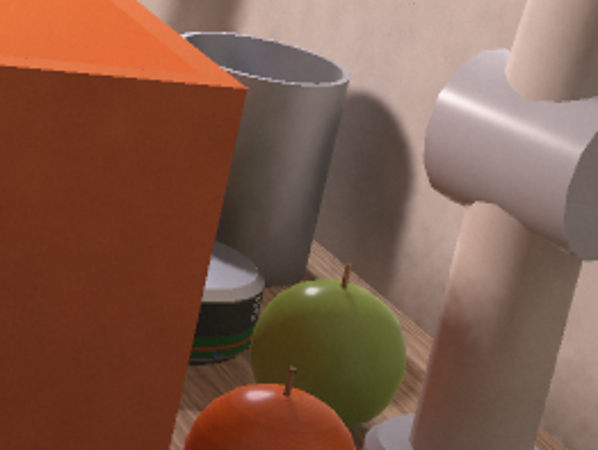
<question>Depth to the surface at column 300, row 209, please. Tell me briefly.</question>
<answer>Approximately 1089 millimeters.</answer>
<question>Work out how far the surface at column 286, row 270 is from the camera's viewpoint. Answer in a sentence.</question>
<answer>I'd estimate 1099 millimeters.</answer>
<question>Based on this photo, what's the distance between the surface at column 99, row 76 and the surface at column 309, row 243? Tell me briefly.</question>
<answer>~394 millimeters</answer>
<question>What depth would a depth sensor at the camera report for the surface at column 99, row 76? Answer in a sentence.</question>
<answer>It's about 726 millimeters away.</answer>
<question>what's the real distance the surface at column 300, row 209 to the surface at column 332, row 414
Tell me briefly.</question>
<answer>Estimated: 289 millimeters.</answer>
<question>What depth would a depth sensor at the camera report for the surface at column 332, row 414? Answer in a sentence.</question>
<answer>It's about 811 millimeters away.</answer>
